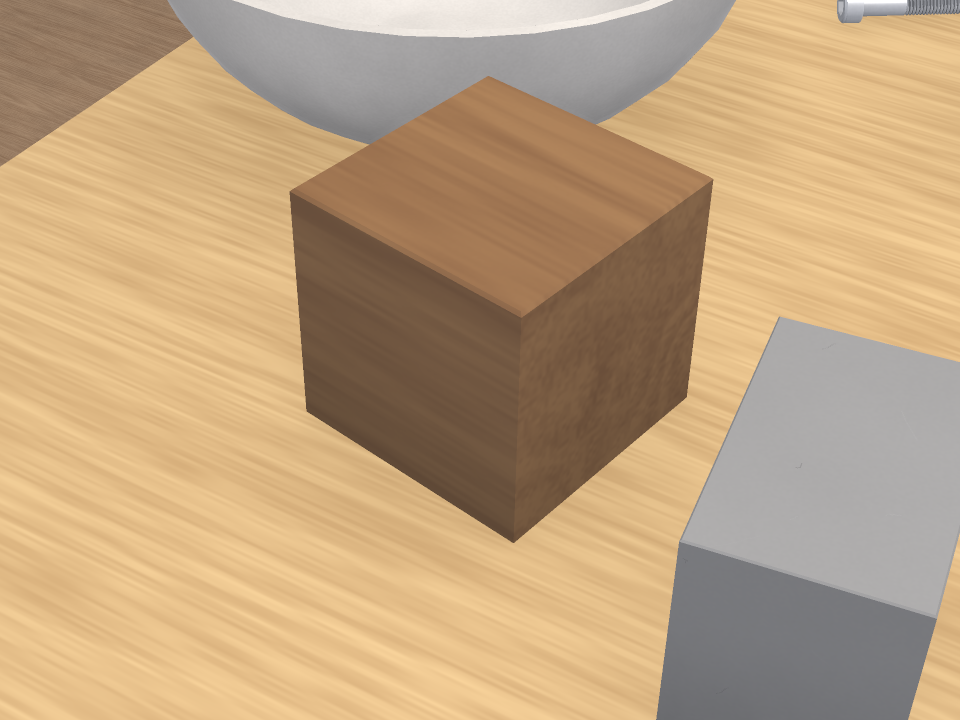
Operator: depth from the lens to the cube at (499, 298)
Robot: roughly 271 mm
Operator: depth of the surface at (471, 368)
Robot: roughly 285 mm
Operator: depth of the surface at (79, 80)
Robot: roughly 2026 mm
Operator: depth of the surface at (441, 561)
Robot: roughly 300 mm
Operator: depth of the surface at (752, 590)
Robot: roughly 234 mm
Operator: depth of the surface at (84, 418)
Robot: roughly 329 mm
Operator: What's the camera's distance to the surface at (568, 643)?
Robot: roughly 286 mm
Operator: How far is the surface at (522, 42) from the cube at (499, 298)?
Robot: roughly 88 mm
